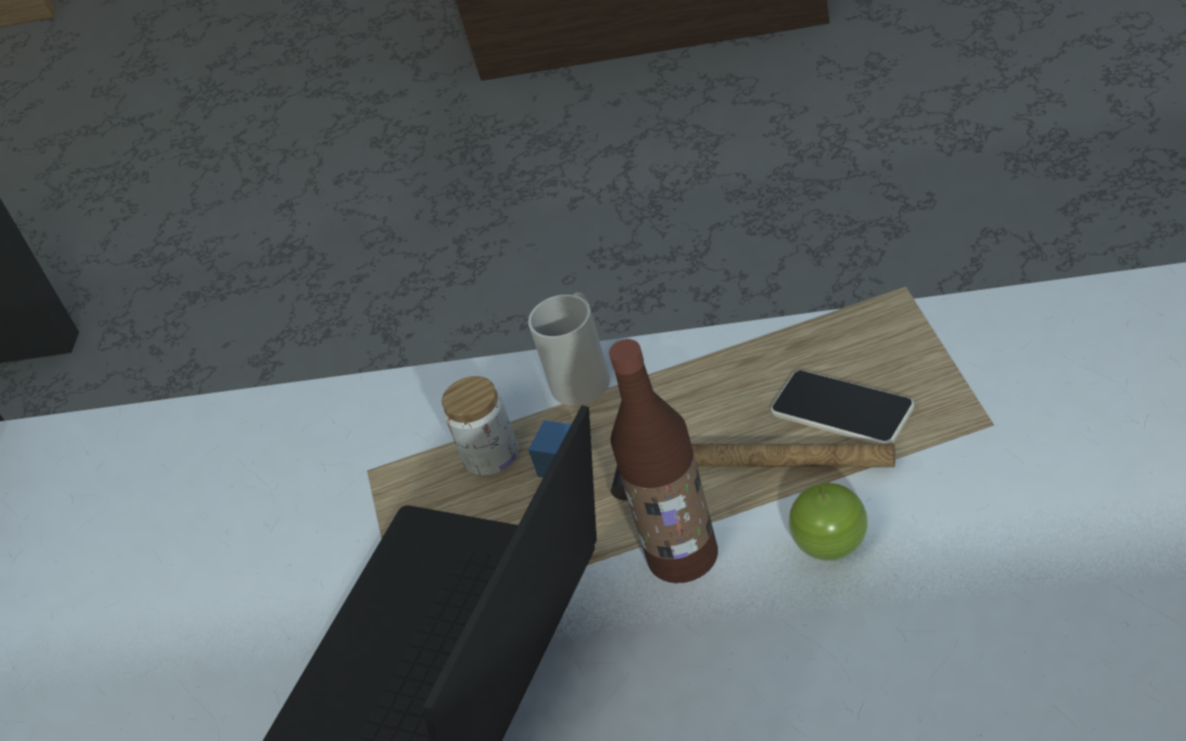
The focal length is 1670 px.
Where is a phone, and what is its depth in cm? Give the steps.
Pixel: (842, 408)
Endpoints: (781, 391), (904, 424)
Span in pixels = √((904 − 781)² + (424 − 391)²) = 127 px
True span ≈ 14.6 cm
Depth = focal length × true span ÷ span in pixels = 1670 × 14.6 ÷ 127 = 192.0 cm
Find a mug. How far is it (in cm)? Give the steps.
Pixel: (569, 349)
Endpoints: (540, 358), (599, 341)
Span in pixels = √((599 − 540)² + (358 − 341)²) = 61 px
True span ≈ 7.0 cm
Depth = focal length × true span ÷ span in pixels = 1670 × 7.0 ÷ 61 = 191.6 cm
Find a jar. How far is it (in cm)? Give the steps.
Pixel: (479, 425)
Endpoints: (462, 379), (497, 472)
Span in pixels = √((497 − 462)² + (472 − 379)²) = 99 px
True span ≈ 11.3 cm
Depth = focal length × true span ÷ span in pixels = 1670 × 11.3 ÷ 99 = 190.6 cm
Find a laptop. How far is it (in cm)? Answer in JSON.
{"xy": [432, 608], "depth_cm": 175.3}
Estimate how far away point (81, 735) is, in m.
1.75
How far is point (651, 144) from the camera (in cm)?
332.9
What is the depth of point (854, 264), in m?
2.95
